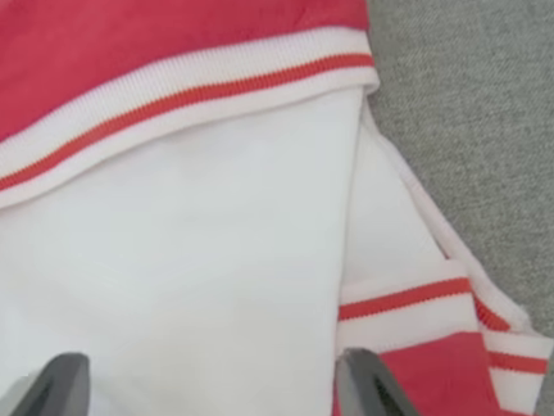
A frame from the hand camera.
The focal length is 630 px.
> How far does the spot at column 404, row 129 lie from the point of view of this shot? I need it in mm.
171 mm
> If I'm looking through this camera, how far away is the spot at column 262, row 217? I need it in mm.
157 mm
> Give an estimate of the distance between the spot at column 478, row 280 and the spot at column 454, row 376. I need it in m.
0.024 m
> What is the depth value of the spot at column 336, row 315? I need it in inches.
5.7 in
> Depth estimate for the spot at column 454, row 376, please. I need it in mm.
138 mm
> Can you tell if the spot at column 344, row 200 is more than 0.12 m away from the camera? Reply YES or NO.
YES
